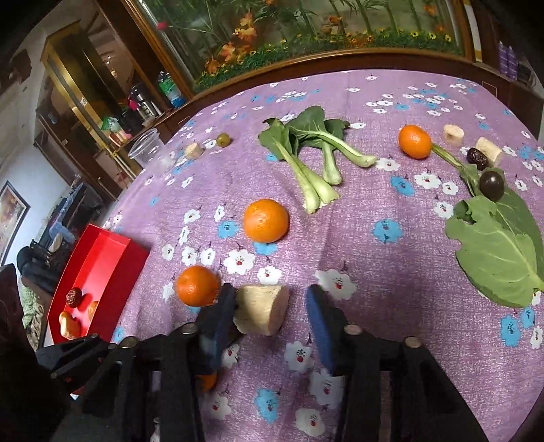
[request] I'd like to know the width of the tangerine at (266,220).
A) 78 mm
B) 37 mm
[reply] B) 37 mm
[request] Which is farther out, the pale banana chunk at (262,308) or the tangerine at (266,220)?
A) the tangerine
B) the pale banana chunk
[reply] A) the tangerine
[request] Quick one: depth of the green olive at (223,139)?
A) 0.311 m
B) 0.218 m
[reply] A) 0.311 m
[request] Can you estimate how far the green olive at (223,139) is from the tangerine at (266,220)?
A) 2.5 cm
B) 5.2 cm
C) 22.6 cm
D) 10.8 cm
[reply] C) 22.6 cm
